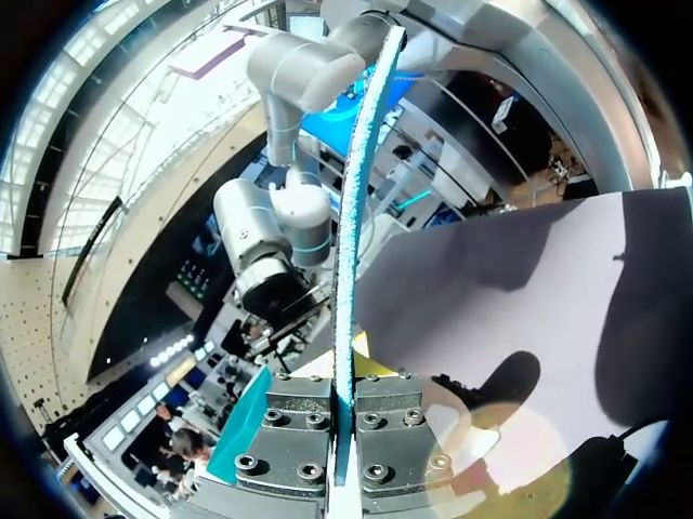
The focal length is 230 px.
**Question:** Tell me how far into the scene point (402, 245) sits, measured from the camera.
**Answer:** Around 31.4 in.

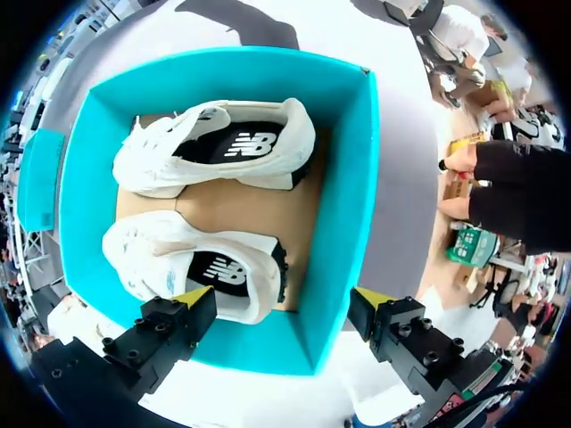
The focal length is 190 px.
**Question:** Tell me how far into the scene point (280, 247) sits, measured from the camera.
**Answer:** Around 9.6 in.

